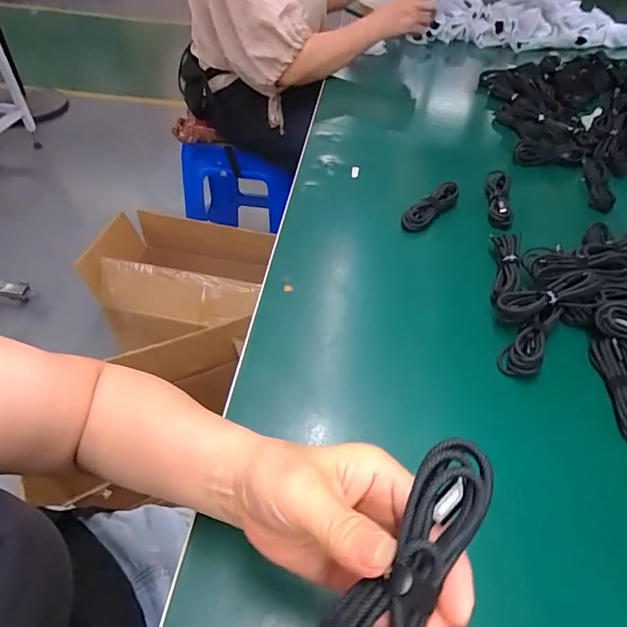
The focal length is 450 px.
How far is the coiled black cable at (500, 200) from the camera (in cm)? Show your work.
Opposite edges: (495, 170), (501, 230)
Physical size ≈ 8.2 cm
Size in pixels = √((501 - 495)² + (230 - 170)²) = 60 px
Distance from the camera = focal length × physical size / size in pixels = 450 × 8.2 / 60 = 61.5 cm
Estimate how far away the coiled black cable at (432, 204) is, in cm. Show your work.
Opposite edges: (402, 229), (457, 186)
Physical size ≈ 9.2 cm
Size in pixels = √((457 - 402)² + (229 - 186)²) = 70 px
Distance from the camera = focal length × physical size / size in pixels = 450 × 9.2 / 70 = 59.1 cm
